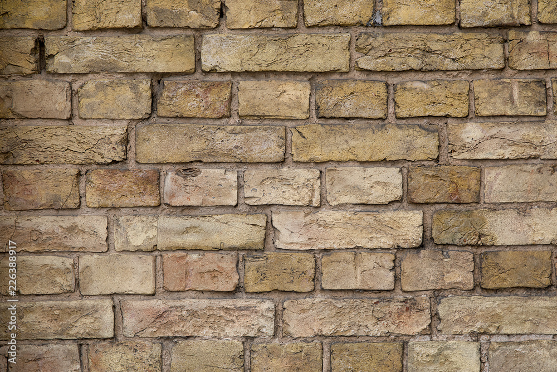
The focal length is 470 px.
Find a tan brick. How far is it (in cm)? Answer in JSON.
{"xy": [198, 318], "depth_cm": 77.6}
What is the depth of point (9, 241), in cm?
77.8
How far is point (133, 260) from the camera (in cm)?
78.0
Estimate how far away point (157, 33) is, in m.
0.79
